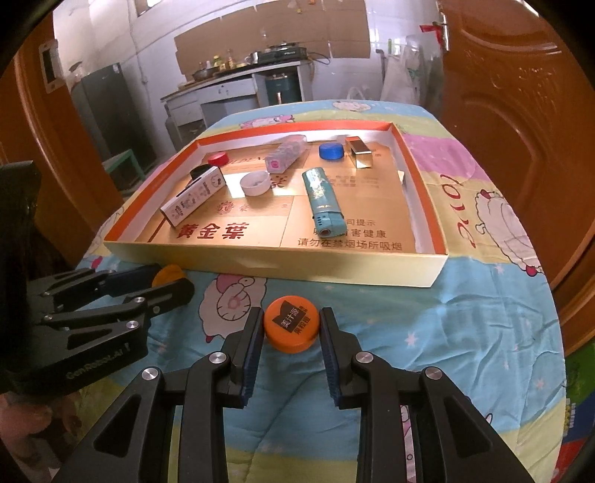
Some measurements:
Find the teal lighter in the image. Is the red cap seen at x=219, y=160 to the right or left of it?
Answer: Left.
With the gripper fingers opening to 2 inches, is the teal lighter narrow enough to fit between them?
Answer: Yes.
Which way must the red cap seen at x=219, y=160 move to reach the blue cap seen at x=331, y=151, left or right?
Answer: Right.
